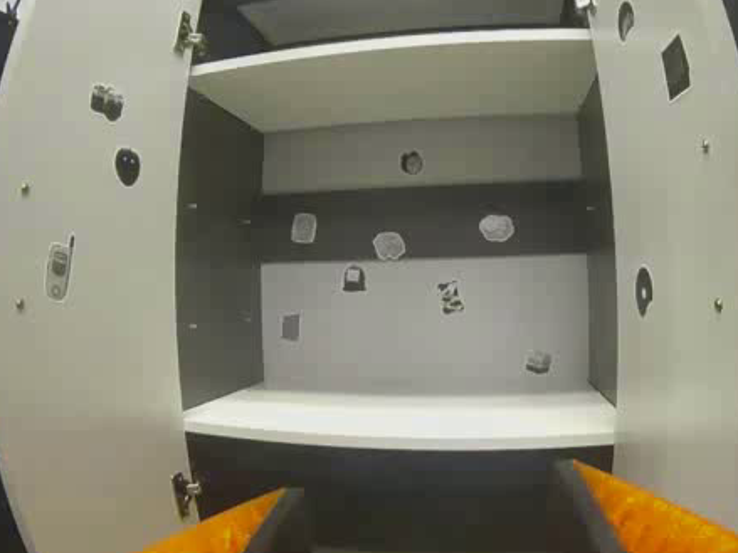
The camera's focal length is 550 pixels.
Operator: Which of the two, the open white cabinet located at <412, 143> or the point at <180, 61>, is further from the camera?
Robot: It's the open white cabinet located at <412, 143>.
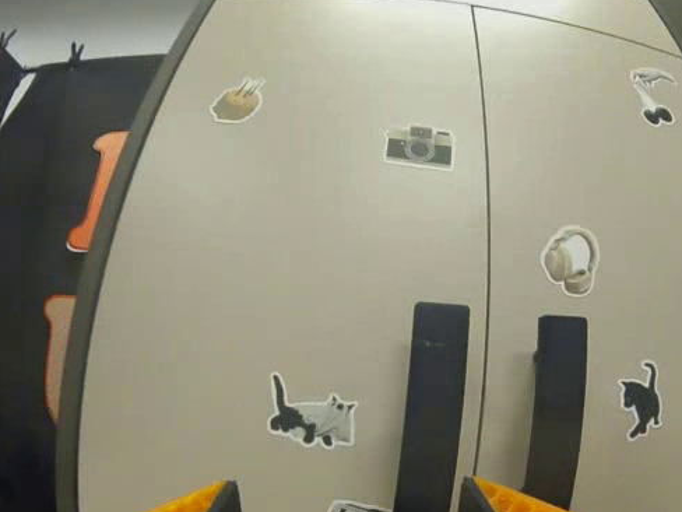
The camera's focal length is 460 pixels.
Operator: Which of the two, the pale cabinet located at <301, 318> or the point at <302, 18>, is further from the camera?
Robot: It's the point at <302, 18>.
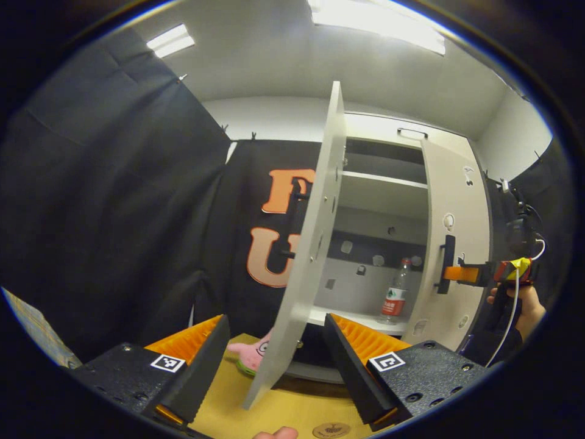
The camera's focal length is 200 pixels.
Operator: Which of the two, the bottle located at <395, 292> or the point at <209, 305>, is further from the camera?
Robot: It's the point at <209, 305>.
